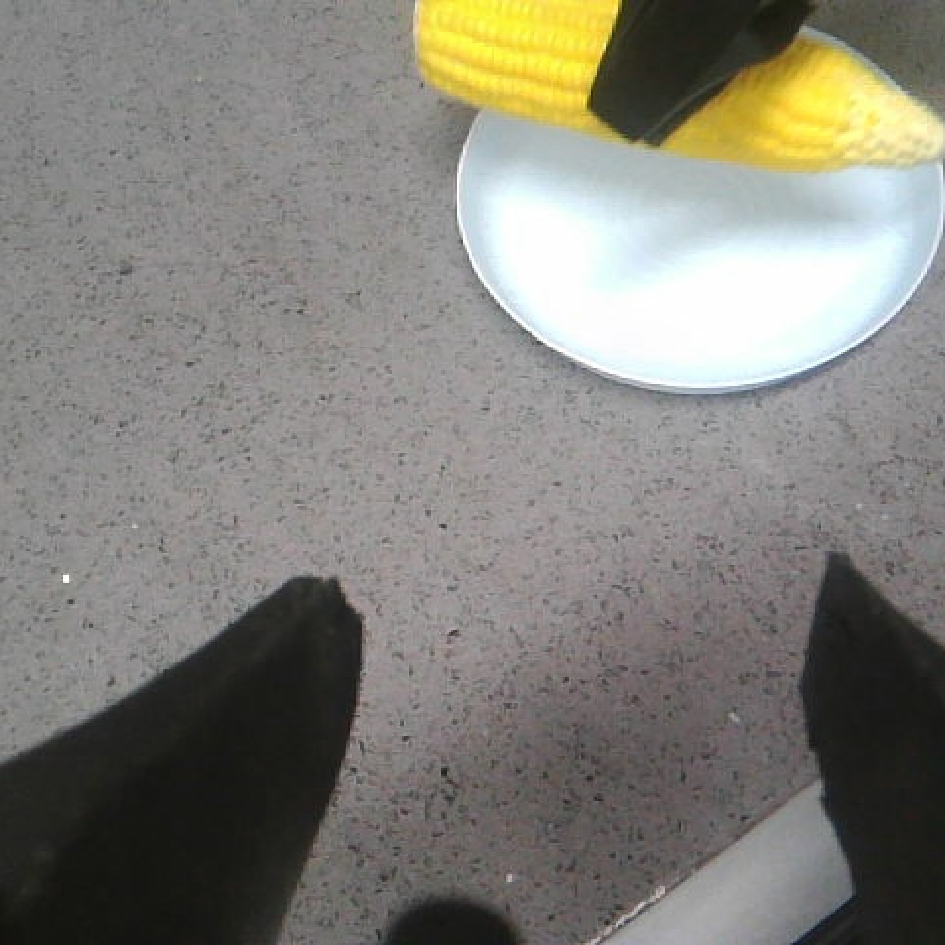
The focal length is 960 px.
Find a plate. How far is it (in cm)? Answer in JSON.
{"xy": [674, 274], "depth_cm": 36.6}
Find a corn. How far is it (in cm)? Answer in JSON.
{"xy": [810, 109], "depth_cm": 30.4}
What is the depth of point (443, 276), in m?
0.375
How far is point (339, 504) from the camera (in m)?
0.332
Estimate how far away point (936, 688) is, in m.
0.088
